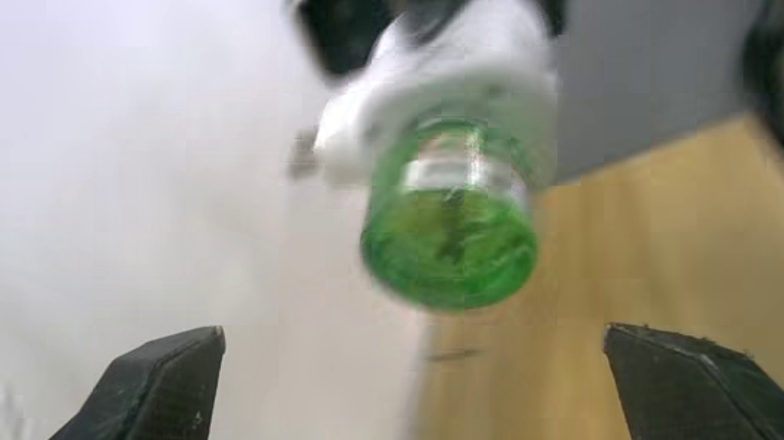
* **the green liquid bottle - width:** 0.035m
